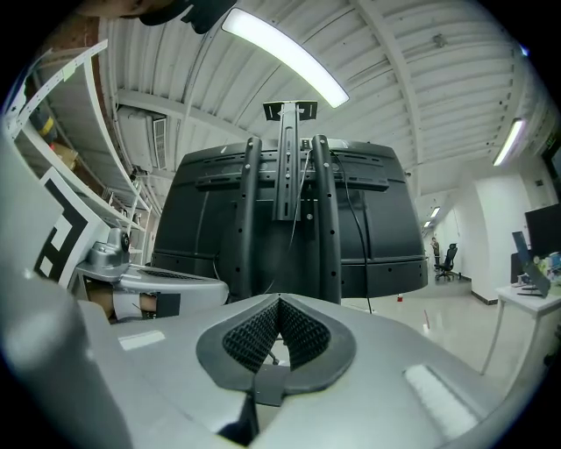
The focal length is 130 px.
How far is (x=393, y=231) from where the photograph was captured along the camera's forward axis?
0.383 metres

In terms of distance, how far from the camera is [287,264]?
36.3cm

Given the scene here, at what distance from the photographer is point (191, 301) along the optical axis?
93mm

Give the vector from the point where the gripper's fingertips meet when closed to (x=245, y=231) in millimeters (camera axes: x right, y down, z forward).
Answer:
(-75, -42, 201)

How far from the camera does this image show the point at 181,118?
1.176 metres

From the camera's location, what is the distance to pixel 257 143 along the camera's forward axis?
376mm

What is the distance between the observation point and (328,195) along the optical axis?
311 mm

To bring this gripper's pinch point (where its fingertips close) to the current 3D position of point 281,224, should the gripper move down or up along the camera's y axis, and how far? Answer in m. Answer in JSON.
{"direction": "up", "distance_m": 0.058}

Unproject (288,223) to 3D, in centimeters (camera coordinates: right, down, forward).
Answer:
(2.5, -1.0, 39.8)

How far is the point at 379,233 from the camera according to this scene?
38.8 centimetres

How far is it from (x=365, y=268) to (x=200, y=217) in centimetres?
60.4

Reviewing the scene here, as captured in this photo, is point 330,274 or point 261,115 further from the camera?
point 261,115

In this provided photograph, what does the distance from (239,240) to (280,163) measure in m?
0.266

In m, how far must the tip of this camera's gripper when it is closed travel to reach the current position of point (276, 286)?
0.266

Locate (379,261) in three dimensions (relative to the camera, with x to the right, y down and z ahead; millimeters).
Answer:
(316, 112, 356)

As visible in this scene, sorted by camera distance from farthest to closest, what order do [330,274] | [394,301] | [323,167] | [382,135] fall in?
[394,301] → [382,135] → [323,167] → [330,274]

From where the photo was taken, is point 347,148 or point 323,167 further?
point 347,148

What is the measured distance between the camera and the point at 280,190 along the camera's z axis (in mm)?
371

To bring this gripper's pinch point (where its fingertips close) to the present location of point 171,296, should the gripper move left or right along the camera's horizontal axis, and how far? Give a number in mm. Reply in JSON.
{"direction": "left", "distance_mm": 79}

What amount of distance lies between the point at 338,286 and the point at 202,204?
0.543 metres

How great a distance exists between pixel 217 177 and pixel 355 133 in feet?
6.862

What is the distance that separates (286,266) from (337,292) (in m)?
0.154

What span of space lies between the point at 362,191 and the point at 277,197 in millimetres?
323

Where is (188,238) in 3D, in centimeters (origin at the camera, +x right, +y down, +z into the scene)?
(-35.7, 4.5, 45.2)

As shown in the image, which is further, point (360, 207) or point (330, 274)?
point (360, 207)

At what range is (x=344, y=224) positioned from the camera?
0.411 m

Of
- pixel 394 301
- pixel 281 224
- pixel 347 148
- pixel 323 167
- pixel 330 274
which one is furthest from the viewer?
pixel 394 301
